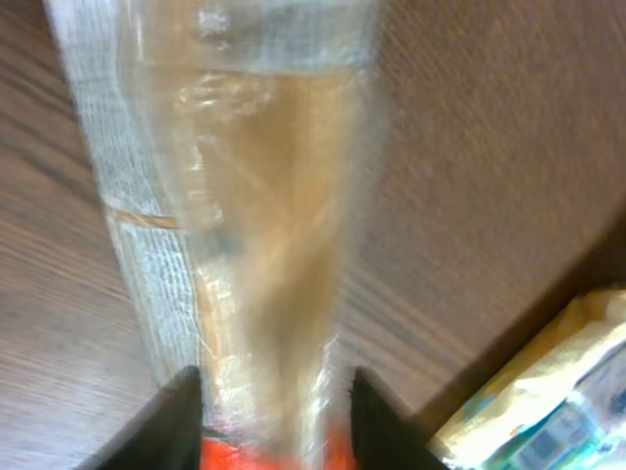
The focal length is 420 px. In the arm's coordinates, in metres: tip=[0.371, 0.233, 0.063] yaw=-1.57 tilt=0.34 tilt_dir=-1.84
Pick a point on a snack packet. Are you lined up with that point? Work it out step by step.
Snack packet: pixel (238, 196)
Going straight down, the gripper lands at: (214, 248)
Gap right in the picture ≈ 0.009 m
Gap up in the picture ≈ 0.017 m
Picture right, in the arm's axes = (cos(yaw), sin(yaw)) = (cos(-1.57), sin(-1.57)) = (0.001, -1.000)
Picture up, in the arm's axes = (-sin(yaw), cos(yaw)) = (1.000, 0.001)
Move = gap right × picture right + gap up × picture up = 0.009 × (0.001, -1.000) + 0.017 × (1.000, 0.001) = (0.017, -0.009) m
Goal = tip + move = (0.371, 0.233) + (0.017, -0.009) = (0.388, 0.224) m
Length of the move = √(0.017² + (-0.009)²) = 0.019 m
Lined up (within 0.02 m)? 0.019 < 0.02, so yes
